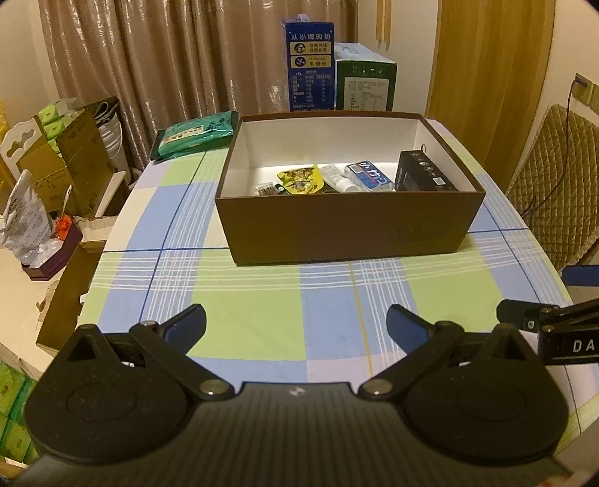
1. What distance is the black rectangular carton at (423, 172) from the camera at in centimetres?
Approximately 39.0cm
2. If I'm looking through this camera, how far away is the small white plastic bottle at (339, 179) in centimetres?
Approximately 44.0cm
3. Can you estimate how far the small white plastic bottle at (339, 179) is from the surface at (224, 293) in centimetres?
Approximately 24.9cm
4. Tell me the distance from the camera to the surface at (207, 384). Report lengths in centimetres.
Approximately 6.0cm
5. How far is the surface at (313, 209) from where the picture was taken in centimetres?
Approximately 31.3cm
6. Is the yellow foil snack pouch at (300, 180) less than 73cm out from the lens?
Yes
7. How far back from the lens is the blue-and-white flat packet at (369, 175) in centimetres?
Approximately 46.8cm
